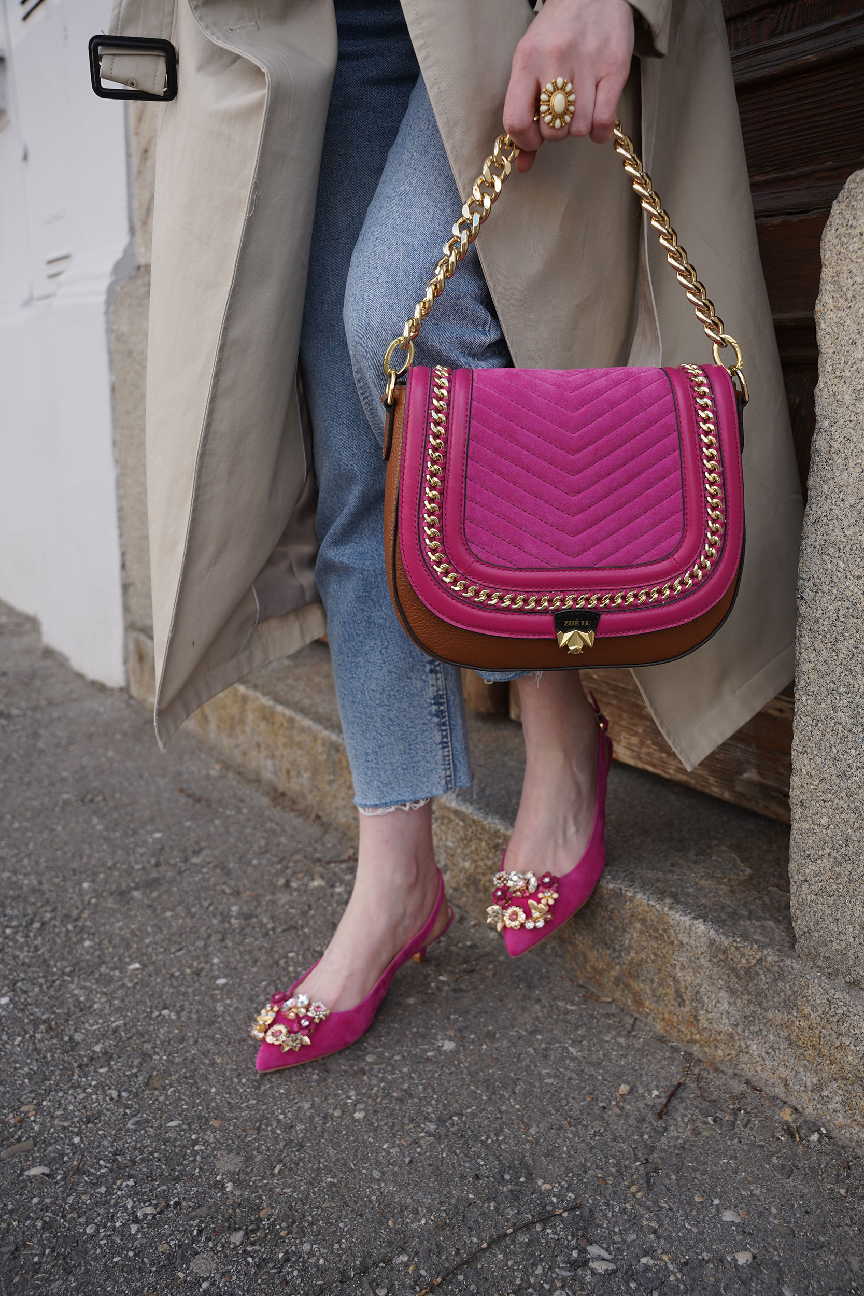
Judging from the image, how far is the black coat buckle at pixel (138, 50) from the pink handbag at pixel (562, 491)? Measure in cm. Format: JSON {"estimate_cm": 43.0}
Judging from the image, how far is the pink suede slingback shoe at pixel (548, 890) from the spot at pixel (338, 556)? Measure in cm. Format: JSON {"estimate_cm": 30.1}
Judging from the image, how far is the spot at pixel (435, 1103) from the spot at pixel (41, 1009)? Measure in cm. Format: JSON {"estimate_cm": 34.9}
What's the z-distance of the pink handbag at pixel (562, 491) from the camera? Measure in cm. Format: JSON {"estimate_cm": 79.0}
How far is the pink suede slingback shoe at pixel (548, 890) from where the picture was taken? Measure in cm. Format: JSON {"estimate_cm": 96.1}
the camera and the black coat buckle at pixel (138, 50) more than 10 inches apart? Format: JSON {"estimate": true}
